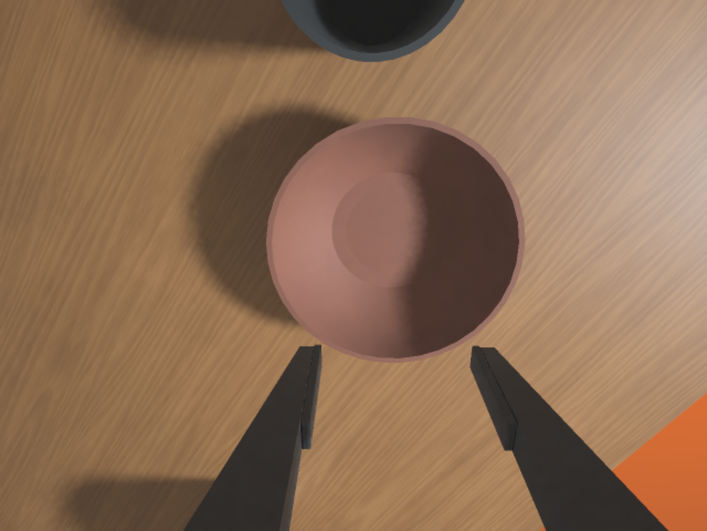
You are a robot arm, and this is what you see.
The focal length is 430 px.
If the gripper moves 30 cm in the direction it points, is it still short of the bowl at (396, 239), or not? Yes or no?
no
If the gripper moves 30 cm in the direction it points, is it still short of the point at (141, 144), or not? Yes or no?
no
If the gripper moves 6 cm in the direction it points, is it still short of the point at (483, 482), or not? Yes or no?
yes
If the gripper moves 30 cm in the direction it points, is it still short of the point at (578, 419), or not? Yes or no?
no
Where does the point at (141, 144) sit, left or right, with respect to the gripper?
left
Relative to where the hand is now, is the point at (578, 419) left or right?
right
